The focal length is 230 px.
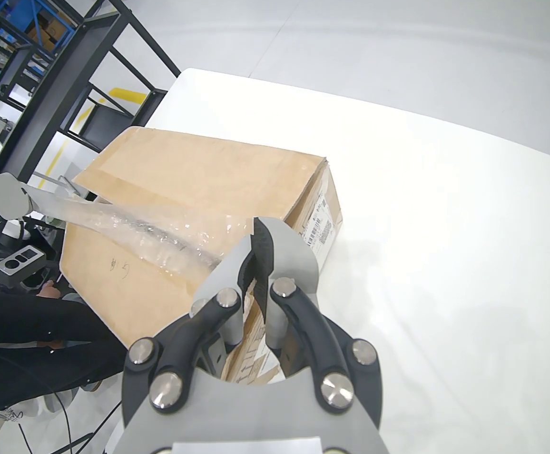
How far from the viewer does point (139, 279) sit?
223mm

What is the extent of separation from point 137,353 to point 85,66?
806 millimetres

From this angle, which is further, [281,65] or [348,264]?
[281,65]

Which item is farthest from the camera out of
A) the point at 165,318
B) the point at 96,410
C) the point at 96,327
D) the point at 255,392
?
the point at 96,410

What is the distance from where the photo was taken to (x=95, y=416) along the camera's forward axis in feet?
3.437

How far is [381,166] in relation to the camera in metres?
0.331

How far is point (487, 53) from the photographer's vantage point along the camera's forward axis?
0.904 meters

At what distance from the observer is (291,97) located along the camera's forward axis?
1.394 feet

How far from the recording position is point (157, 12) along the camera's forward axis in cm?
203.9

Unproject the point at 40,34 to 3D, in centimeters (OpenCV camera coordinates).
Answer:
(-307.3, -254.0, 248.3)

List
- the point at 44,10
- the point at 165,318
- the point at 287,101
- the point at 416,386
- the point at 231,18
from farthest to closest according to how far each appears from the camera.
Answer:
1. the point at 44,10
2. the point at 231,18
3. the point at 287,101
4. the point at 416,386
5. the point at 165,318

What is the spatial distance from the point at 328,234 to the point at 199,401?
0.766ft

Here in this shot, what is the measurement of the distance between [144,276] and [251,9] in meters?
2.051

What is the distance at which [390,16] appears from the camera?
1119 millimetres

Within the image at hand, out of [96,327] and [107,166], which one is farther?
[96,327]

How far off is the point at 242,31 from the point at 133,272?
6.058 ft

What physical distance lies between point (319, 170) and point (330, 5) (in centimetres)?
170.3

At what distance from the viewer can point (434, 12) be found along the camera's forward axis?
104.6cm

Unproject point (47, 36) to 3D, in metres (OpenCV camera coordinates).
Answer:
(-3.030, -2.544, 2.549)

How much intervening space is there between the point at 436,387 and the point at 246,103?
535 mm

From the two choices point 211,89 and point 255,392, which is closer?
point 255,392

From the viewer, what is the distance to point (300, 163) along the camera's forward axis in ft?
0.633

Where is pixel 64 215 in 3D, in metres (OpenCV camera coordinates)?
(-0.250, -0.012, 0.252)
